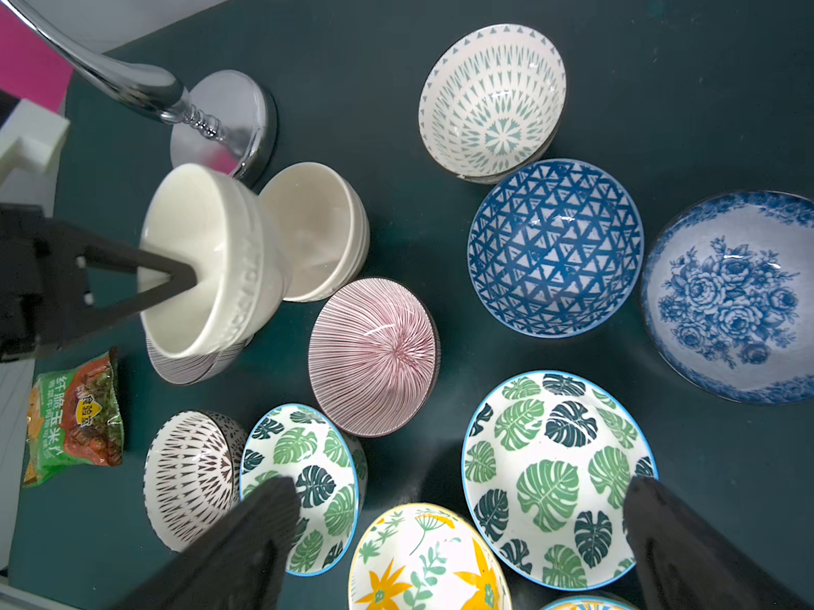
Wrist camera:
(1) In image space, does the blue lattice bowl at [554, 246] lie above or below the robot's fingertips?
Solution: Above.
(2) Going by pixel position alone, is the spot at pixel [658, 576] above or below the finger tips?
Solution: Below.
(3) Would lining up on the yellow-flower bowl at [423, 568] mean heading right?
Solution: No.
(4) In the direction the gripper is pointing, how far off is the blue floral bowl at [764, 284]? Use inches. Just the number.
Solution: 6.4
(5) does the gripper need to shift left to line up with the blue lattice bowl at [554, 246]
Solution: No.
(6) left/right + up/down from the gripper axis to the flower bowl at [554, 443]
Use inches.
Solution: right 3.0, down 4.8
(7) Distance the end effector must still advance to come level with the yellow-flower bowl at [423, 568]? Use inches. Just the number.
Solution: 4.2
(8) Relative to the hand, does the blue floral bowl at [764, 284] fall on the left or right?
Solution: right
